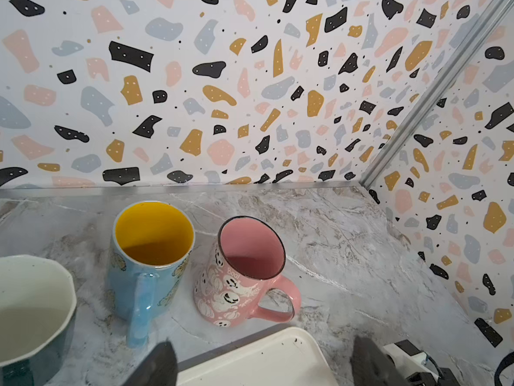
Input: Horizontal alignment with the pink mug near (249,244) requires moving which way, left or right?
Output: left
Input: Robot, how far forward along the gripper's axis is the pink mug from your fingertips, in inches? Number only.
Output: 10.1
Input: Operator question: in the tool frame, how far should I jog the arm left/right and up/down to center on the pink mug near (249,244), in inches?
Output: left 0.7 / down 5.7
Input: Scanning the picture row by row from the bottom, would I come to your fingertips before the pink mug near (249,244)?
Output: yes
